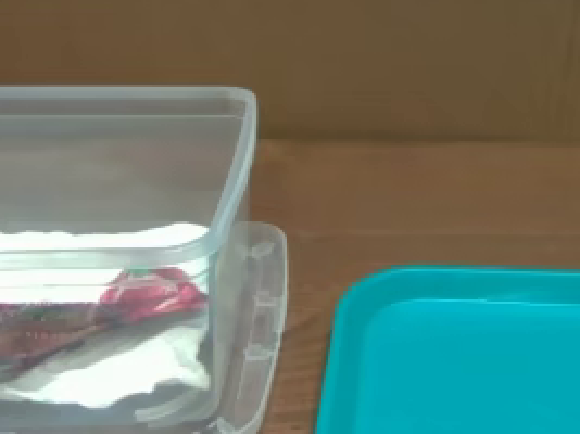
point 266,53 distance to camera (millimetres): 592
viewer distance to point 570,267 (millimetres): 426
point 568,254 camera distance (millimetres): 438
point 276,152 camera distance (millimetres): 597
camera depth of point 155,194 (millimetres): 467
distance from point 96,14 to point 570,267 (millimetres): 416
